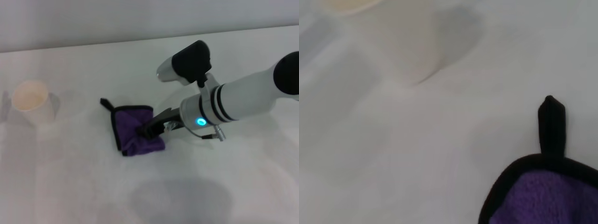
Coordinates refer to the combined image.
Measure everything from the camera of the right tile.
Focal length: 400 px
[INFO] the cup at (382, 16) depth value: 0.246 meters.
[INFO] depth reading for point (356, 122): 0.302 meters.
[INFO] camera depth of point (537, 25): 0.298 meters.
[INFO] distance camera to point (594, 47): 0.268 meters.
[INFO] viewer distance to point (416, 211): 0.239 meters.
